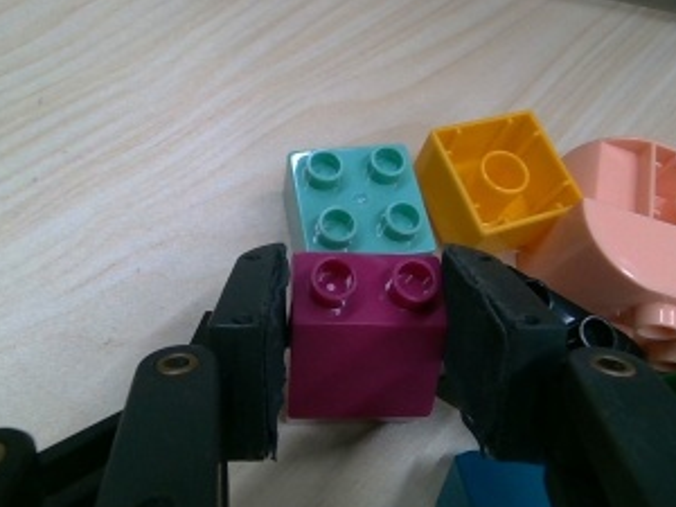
(1) If a depth cutoff kept only the closer of the upturned yellow brick seen at (496,181) and the magenta brick seen at (363,334), would the upturned yellow brick seen at (496,181) be kept?
Solution: no
(2) If an outpainting tool extended the scene outward past the magenta brick seen at (363,334), away from the upturned yellow brick seen at (496,181), which border would grow, right or left?
Solution: left
(3) Is the pixel column number of the peach brick seen at (672,246) higher than that of the image's centre column?
Solution: yes
(4) To list the upturned yellow brick seen at (496,181) after the magenta brick seen at (363,334) when naming things across the image from one edge to the other, which edge, right or left, do you begin at?
Solution: left
(5) Suppose the image is rotated 180 degrees. Which of the mint brick seen at (359,199) or the magenta brick seen at (363,334) would end up nearer the bottom edge?
Solution: the mint brick
(6) If pixels are streamed from the bottom row upward, does the upturned yellow brick seen at (496,181) arrive after the magenta brick seen at (363,334)?
Solution: yes
